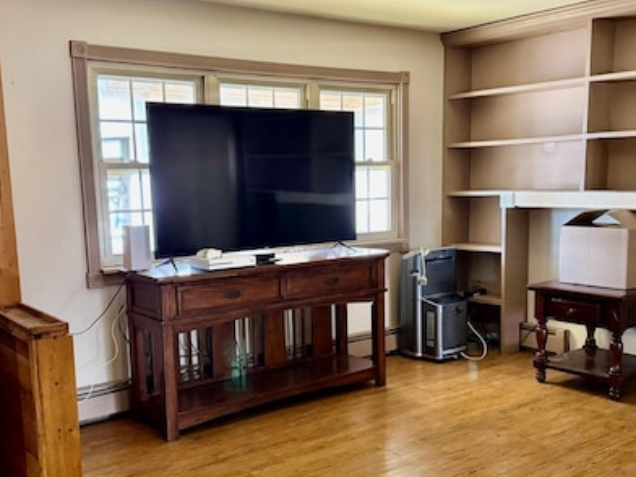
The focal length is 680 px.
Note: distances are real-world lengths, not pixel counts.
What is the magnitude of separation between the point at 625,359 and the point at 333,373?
1930mm

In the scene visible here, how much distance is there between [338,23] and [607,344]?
9.55 ft

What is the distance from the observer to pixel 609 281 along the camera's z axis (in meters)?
4.12

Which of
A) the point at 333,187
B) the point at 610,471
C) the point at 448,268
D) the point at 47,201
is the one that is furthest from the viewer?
the point at 448,268

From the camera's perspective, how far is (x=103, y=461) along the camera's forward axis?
326cm

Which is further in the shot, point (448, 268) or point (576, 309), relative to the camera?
point (448, 268)

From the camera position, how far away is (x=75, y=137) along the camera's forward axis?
3.68 meters

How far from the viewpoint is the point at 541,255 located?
5140 mm

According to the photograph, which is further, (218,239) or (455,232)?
(455,232)

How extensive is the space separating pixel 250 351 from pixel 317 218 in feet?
3.09

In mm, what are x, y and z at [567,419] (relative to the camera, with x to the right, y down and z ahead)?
(1379, 1003, 3737)

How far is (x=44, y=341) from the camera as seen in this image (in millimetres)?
2268

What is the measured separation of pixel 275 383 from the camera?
402cm

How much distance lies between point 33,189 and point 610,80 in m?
3.55

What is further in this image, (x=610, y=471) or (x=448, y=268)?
(x=448, y=268)

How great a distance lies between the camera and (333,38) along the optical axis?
471 cm

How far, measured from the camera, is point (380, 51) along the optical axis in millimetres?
4958

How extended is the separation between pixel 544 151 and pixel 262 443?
3045mm

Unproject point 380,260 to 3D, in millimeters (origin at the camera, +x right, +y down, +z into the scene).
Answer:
(396, 142, 4332)

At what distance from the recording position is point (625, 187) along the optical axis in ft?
15.0

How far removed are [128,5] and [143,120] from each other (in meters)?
0.62

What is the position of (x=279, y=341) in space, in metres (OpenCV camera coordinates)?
(-0.25, 0.67, 4.35)

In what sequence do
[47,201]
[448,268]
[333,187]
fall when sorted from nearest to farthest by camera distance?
[47,201] → [333,187] → [448,268]
